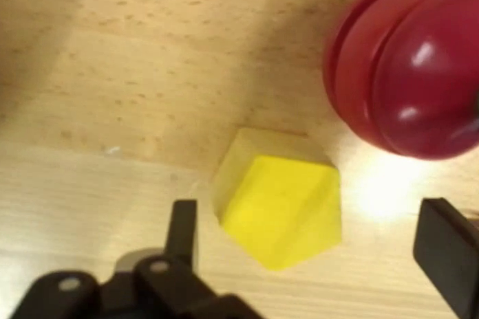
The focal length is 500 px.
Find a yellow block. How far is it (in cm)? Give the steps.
Pixel: (277, 178)
Opposite edges: (213, 199), (340, 199)
Span in the image = 340 - 213 = 127 px
Real span ~ 4.4 cm
Distance from the camera = focal length * real span / span in the image = 500 * 4.4 / 127 = 17.3 cm
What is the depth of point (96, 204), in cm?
19.6
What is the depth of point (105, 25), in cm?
17.3
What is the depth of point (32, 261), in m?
0.203
